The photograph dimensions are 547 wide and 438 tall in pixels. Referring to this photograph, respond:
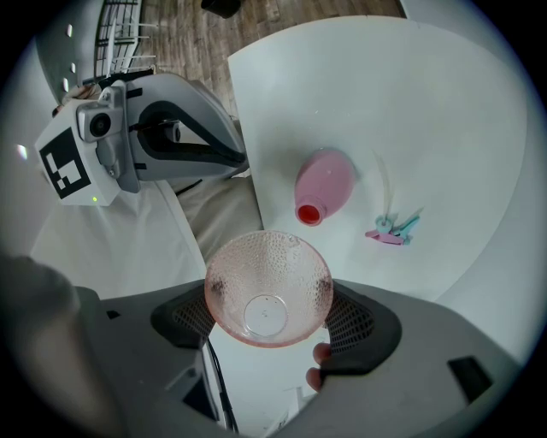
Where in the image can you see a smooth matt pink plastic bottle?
(325, 181)

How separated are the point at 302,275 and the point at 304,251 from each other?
0.048 ft

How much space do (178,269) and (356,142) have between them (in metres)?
0.38

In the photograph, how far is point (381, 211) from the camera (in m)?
0.20

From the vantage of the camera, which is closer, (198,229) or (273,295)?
(273,295)

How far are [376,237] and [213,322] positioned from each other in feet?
0.99

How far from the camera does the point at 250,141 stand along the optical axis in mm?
272

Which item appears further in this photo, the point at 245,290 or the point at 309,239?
the point at 309,239

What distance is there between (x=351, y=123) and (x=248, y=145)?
220 mm

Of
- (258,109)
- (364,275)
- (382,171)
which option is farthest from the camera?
(364,275)

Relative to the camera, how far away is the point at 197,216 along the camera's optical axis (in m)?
0.23

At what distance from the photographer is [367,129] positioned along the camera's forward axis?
0.15 metres

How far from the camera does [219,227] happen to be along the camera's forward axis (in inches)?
10.73

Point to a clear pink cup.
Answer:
[267,287]

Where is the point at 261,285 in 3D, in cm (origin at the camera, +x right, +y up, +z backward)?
(-0.6, -4.3, -7.7)

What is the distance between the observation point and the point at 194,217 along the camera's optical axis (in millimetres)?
228

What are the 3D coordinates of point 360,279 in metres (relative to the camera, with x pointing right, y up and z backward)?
(0.264, -0.184, -0.320)

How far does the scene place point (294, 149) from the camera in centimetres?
23.4

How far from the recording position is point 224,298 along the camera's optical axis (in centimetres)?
7.0
